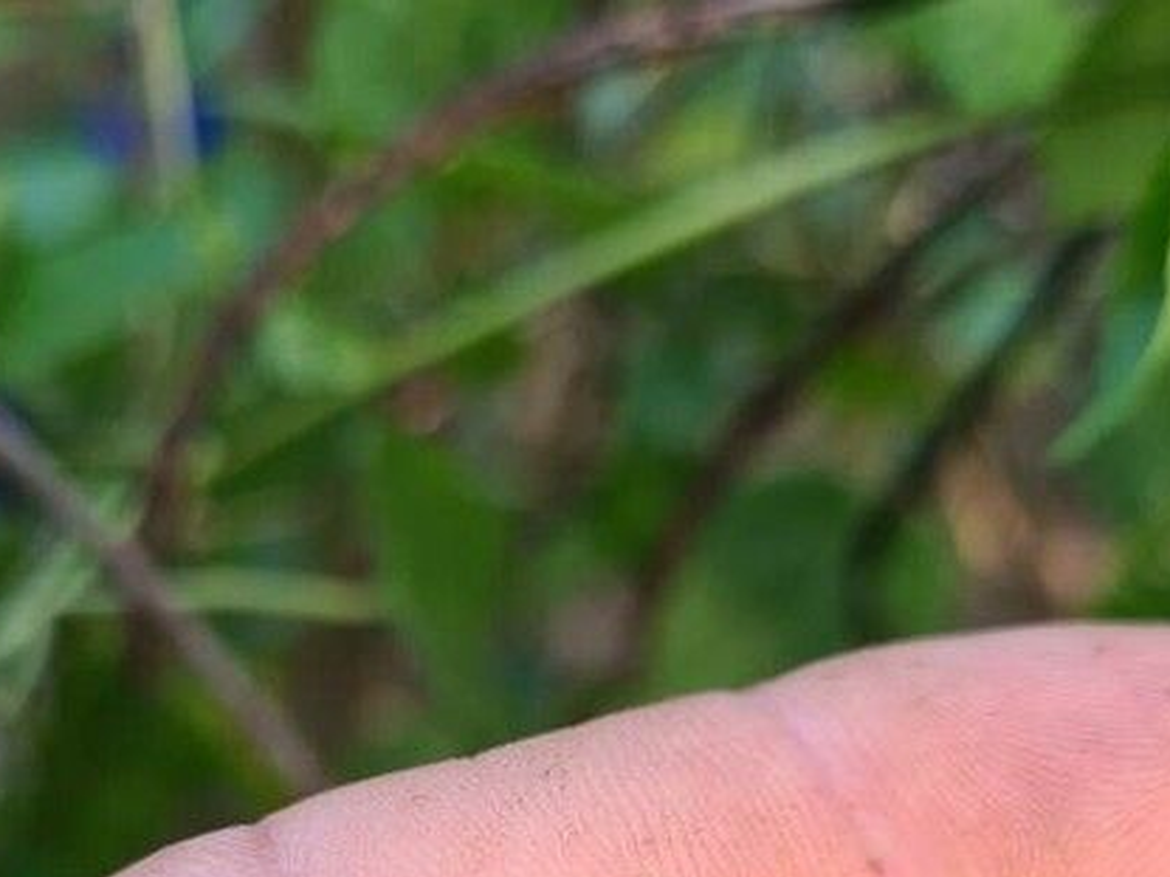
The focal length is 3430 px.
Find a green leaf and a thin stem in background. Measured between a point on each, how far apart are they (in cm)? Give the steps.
Green leaf: pixel (607, 260), depth ~ 36.5 cm
Thin stem in background: pixel (773, 421), depth ~ 38.1 cm
Offset in the image plane ~ 2.5 cm
Depth offset = 38.1 - 36.5 = 1.6 cm
Total distance = sqrt(offset in the image plane**2 + depth offset**2) = sqrt(2.5**2 + 1.6**2) = 3.0 cm
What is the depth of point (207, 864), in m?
0.302
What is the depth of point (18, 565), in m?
0.379
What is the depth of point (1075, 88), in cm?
33.2
